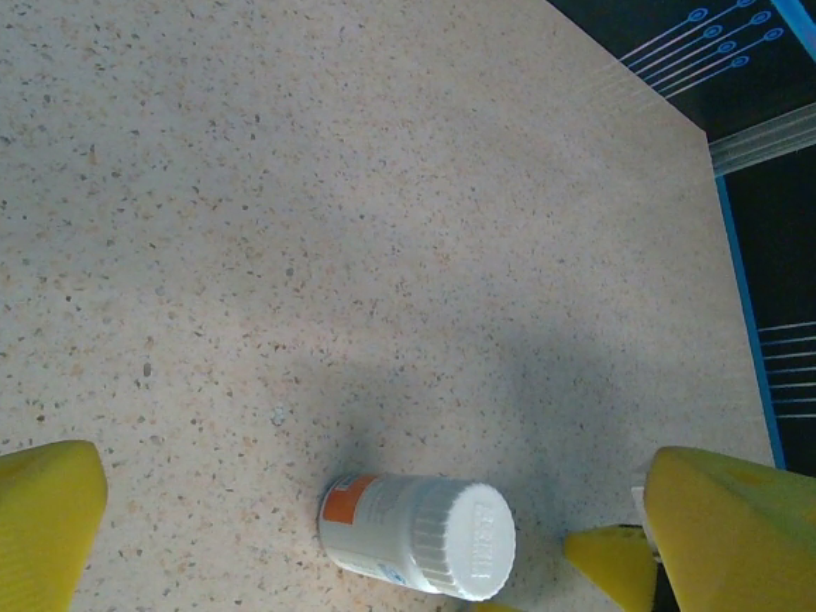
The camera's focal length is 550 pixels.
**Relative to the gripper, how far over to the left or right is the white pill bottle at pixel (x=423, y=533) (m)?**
0.019 metres to the right

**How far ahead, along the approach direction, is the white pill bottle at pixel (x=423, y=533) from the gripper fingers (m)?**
0.070 metres

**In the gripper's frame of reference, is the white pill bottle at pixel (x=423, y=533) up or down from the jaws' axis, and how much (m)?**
0.106 metres down

